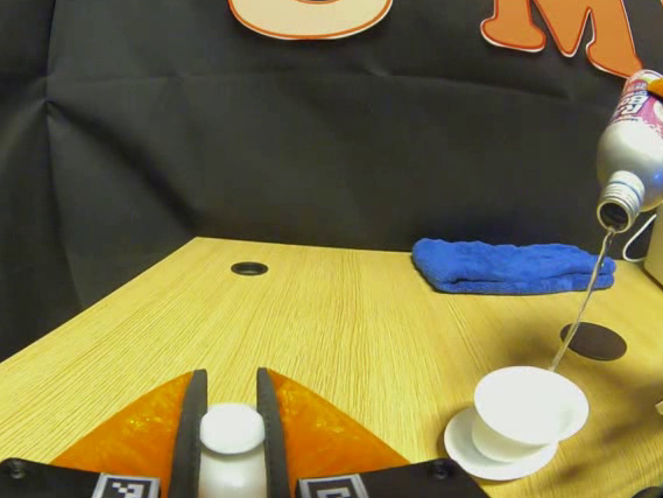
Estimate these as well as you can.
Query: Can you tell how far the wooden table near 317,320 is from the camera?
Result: 415 mm.
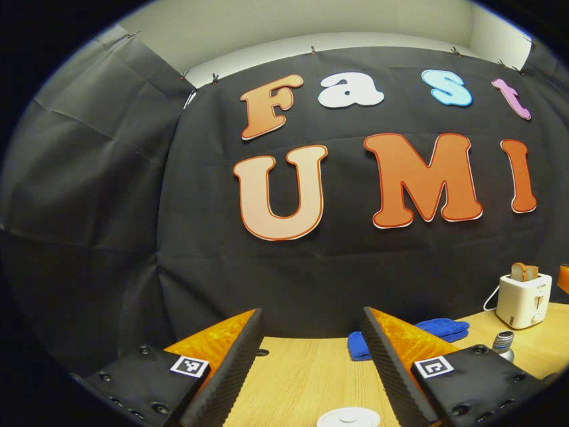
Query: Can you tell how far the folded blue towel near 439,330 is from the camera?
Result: 373 mm.
